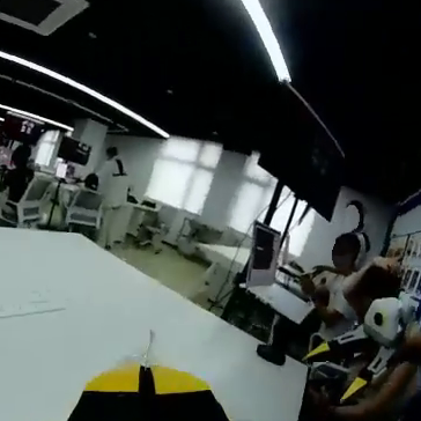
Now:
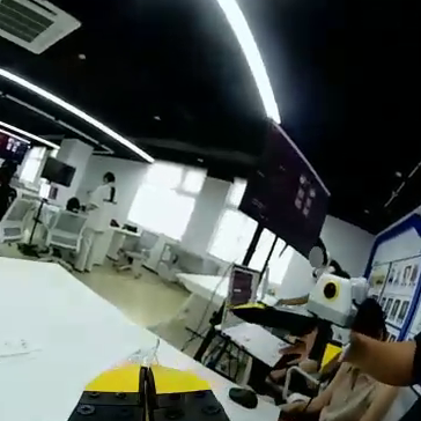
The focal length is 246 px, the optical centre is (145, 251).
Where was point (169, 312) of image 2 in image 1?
[191, 285]
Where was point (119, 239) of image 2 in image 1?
[139, 216]
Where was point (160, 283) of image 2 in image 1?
[180, 257]
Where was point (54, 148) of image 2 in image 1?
[68, 130]
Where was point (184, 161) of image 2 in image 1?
[199, 136]
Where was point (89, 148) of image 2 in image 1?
[104, 127]
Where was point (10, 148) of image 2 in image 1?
[25, 130]
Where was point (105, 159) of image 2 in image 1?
[121, 137]
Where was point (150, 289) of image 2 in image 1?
[171, 263]
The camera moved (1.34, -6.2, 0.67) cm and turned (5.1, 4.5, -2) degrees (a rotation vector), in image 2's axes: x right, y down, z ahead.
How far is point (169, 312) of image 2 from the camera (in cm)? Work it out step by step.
Same point in image 1: (191, 285)
Lens distortion: small
Corrected for the turn = (191, 285) rotated by (-5.1, -4.5, 2) degrees = (170, 308)
Disparity in y = 308 − 312 = -4 px, too small to triangulate
Estimated depth ≈ 337.6 cm
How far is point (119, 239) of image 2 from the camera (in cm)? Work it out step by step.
Same point in image 1: (139, 216)
Lens distortion: small
Corrected for the turn = (139, 216) rotated by (-5.1, -4.5, 2) degrees = (121, 237)
Disparity in x = 121 − 119 = 2 px, too small to triangulate
Estimated depth ≈ 502.8 cm
